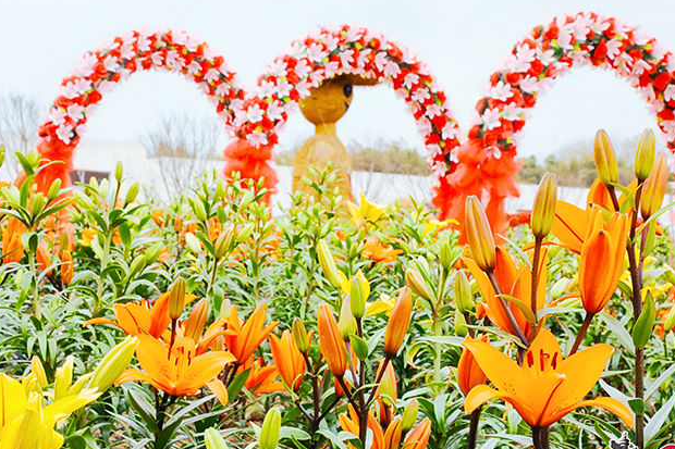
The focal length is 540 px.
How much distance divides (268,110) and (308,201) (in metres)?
3.13

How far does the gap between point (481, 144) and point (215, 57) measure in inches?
129

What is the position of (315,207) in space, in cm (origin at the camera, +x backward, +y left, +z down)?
(-213, 9, -7)

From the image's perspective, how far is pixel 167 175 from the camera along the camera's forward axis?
62.3 feet

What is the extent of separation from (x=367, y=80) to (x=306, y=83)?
2324mm

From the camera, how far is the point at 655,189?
0.62 meters

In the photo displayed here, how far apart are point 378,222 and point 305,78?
340 cm

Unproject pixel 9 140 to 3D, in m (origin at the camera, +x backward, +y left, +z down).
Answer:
(-19.78, 12.16, -3.11)

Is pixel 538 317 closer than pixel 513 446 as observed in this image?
Yes

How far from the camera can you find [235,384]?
2.47ft

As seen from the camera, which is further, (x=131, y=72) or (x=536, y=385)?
(x=131, y=72)

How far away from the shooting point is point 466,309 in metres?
0.72

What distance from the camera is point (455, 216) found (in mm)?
4165

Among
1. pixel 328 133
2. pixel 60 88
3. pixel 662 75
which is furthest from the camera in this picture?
pixel 328 133

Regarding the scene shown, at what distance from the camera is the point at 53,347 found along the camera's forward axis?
0.92 m

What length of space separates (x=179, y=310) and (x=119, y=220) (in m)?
0.54

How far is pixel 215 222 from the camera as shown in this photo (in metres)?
2.24

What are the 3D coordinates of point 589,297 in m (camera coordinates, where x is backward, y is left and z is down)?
(-0.50, -0.23, 0.07)

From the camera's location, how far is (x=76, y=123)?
204 inches

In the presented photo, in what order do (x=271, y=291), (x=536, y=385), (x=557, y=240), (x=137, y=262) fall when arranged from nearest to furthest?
1. (x=536, y=385)
2. (x=557, y=240)
3. (x=137, y=262)
4. (x=271, y=291)

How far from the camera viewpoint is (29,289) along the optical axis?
1086 millimetres

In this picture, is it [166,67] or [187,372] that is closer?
[187,372]

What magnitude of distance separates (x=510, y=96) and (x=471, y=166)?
61 centimetres
